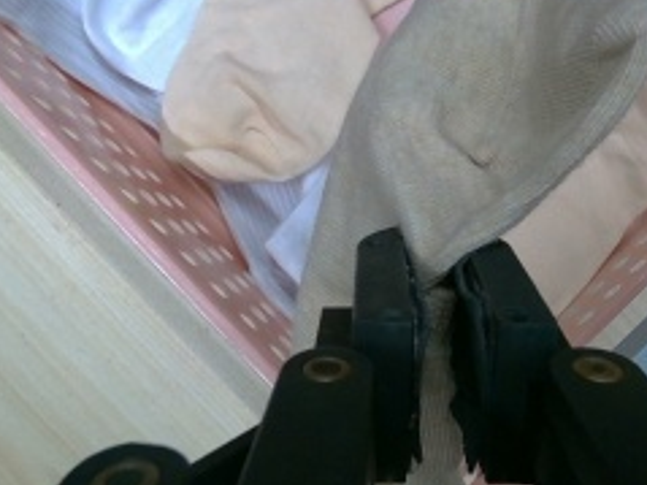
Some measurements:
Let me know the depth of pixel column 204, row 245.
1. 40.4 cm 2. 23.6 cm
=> 2
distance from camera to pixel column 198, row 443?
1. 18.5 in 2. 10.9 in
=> 2
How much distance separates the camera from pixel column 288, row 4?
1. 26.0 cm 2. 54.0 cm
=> 1
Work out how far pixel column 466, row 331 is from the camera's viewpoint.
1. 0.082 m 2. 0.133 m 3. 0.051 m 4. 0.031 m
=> 1
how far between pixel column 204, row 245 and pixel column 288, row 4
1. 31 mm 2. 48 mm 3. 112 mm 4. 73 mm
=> 3
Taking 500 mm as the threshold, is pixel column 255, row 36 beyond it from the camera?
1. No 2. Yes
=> 1
